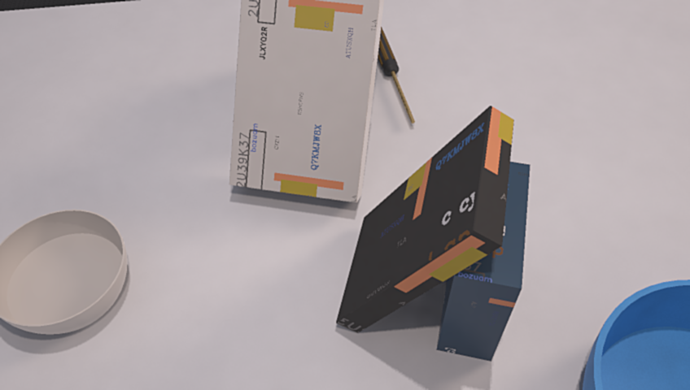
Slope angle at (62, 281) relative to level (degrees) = 0°
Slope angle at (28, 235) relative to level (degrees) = 79°
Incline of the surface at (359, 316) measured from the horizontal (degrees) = 90°
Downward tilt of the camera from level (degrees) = 52°
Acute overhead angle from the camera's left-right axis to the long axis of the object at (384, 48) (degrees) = 77°
